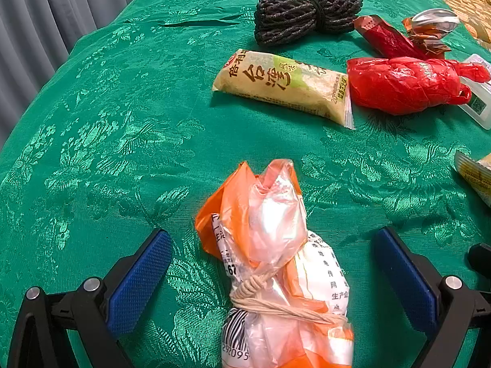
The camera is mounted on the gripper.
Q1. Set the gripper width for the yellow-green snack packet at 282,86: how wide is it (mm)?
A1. about 30 mm

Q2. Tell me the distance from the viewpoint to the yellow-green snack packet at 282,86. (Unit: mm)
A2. about 146 mm

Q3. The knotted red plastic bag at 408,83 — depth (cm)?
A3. about 13.6 cm

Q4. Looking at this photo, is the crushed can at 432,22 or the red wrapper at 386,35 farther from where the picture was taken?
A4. the red wrapper

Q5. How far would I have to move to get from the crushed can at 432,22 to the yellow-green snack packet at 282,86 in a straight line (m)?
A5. about 0.149 m

